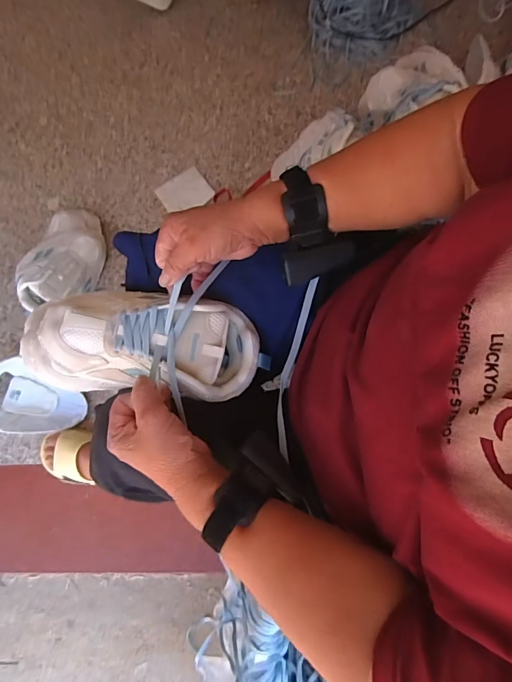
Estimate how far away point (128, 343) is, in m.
0.396
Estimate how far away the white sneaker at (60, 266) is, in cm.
87.3
